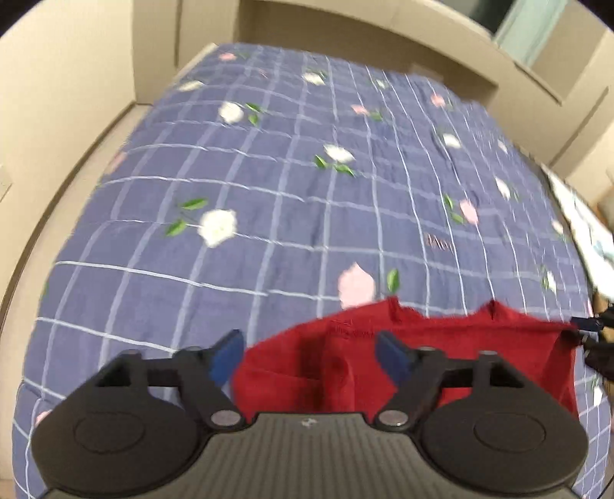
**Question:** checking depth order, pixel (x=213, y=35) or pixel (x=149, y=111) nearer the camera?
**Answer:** pixel (x=149, y=111)

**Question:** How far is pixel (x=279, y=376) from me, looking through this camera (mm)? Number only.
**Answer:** 212

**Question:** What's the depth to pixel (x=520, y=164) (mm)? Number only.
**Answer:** 643

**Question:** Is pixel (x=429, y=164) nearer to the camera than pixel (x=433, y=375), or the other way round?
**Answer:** pixel (x=433, y=375)

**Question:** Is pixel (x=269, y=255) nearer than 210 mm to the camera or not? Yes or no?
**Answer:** No

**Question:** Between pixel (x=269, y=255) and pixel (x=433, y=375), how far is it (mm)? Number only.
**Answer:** 237

